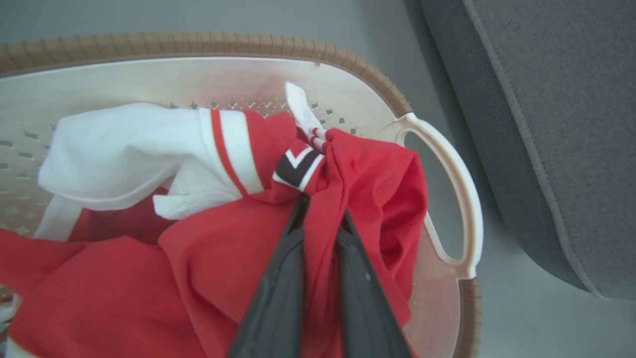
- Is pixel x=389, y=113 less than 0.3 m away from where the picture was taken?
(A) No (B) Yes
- B
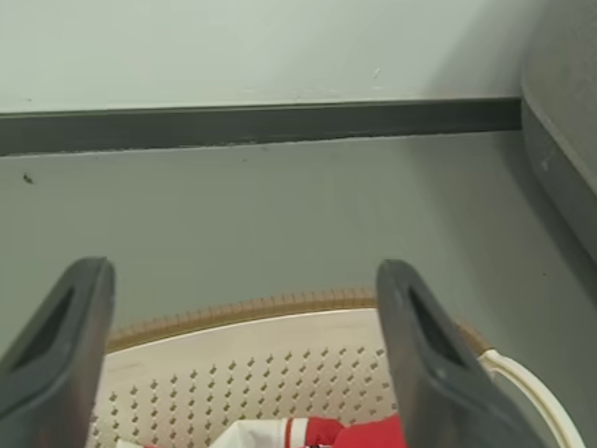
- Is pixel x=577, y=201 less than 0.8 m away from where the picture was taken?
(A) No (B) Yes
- B
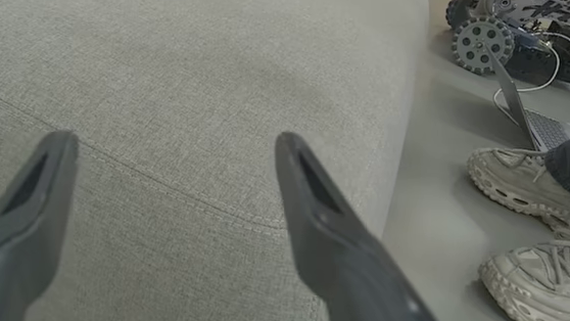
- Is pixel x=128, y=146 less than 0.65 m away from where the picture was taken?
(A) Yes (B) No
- A
